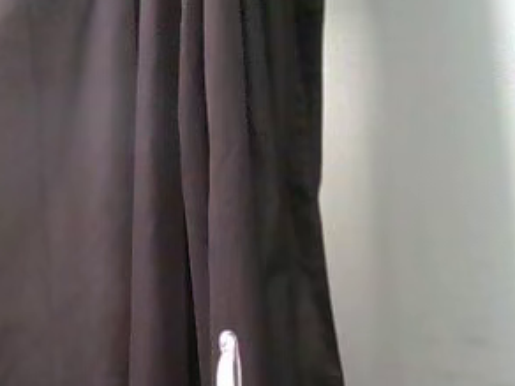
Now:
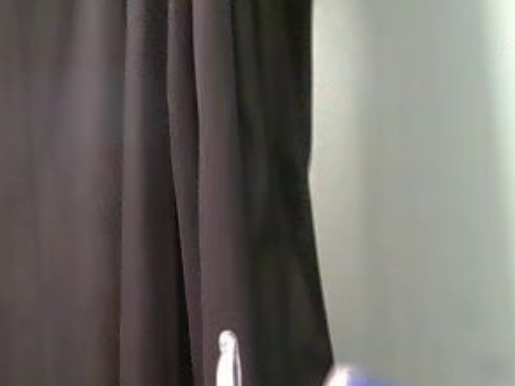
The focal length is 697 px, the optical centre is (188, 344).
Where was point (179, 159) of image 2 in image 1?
[189, 184]
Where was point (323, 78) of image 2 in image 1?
[333, 101]
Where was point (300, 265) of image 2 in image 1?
[310, 289]
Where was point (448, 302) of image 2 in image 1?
[459, 326]
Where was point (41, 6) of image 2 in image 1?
[53, 31]
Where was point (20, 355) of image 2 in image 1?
[30, 376]
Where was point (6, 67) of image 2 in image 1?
[18, 92]
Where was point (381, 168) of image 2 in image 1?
[391, 191]
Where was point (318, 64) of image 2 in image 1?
[327, 87]
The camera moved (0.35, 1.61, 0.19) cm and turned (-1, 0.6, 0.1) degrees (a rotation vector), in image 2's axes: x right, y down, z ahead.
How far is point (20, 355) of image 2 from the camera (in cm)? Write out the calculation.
Same point in image 1: (30, 376)
Lens distortion: small
Corrected for the turn = (30, 376) rotated by (1, -0.6, -0.1) degrees = (22, 364)
Disparity in y = 364 - 355 = 9 px, too small to triangulate
Depth ~ 120.0 cm
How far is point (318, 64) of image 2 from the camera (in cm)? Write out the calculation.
Same point in image 1: (327, 87)
Lens distortion: small
Corrected for the turn = (327, 87) rotated by (1, -0.6, -0.1) degrees = (320, 73)
Disparity in y = 73 - 64 = 9 px, too small to triangulate
Depth ~ 127.6 cm
